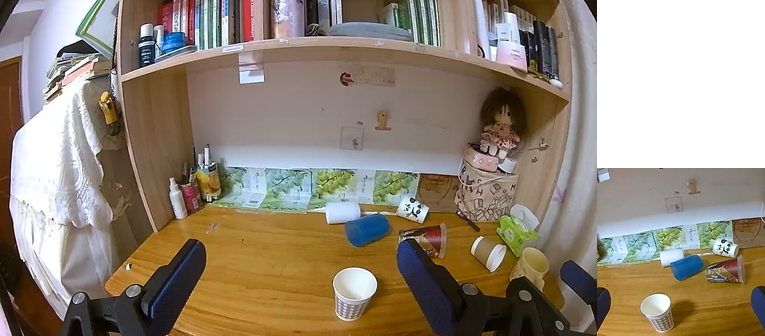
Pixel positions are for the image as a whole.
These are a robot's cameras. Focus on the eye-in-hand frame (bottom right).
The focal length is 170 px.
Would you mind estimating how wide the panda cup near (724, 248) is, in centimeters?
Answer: About 7 centimeters, judging by the image.
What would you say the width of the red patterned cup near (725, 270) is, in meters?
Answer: About 0.07 meters across.
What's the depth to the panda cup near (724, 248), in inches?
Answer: Its depth is about 25 inches.
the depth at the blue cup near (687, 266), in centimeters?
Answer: The camera is 57 centimeters from the blue cup near (687, 266).
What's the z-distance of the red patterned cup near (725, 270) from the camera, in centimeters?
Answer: I'd estimate 48 centimeters.
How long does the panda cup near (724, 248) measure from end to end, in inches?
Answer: Best guess, 4 inches.
